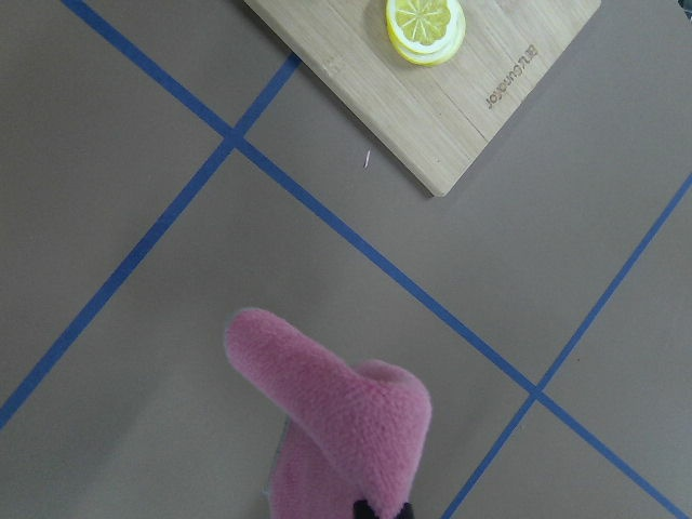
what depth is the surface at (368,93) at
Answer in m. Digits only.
0.405
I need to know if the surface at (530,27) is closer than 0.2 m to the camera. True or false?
False.
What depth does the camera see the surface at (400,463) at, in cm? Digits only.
14.4
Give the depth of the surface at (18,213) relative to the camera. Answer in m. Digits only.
0.352
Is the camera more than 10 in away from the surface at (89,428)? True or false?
True.
